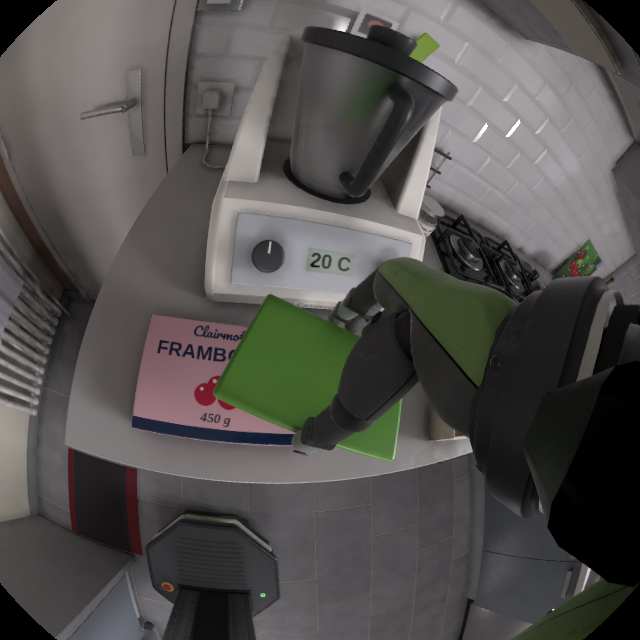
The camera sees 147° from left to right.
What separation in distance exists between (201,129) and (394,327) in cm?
62.8

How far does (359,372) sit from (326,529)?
1.27 meters

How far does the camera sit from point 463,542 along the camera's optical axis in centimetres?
98.4

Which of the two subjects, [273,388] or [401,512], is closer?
[273,388]

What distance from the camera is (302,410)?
0.16m

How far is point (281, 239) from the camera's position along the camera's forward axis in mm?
269

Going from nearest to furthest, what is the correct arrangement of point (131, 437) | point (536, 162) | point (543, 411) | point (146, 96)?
point (543, 411), point (131, 437), point (146, 96), point (536, 162)

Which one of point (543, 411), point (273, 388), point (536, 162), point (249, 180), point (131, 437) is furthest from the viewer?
point (536, 162)

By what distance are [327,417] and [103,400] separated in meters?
0.27

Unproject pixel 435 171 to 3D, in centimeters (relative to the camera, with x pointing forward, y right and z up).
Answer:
(49.3, 28.4, 36.5)

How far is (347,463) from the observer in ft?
0.84

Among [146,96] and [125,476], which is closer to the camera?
[146,96]

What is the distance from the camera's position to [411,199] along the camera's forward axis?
319 millimetres

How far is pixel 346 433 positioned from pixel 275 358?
0.08 meters

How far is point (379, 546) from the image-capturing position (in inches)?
35.56

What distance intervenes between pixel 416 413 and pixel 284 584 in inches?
48.40

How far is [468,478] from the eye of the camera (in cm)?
121.5

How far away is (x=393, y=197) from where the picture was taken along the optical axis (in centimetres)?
33.3

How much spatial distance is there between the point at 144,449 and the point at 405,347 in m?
0.28

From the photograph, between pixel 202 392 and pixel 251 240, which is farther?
pixel 251 240

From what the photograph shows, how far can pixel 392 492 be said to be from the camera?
1.07 metres

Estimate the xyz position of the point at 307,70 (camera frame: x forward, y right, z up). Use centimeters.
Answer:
(16.1, -1.3, 25.0)

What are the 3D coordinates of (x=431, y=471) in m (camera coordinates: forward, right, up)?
(1.180, 0.656, -0.891)
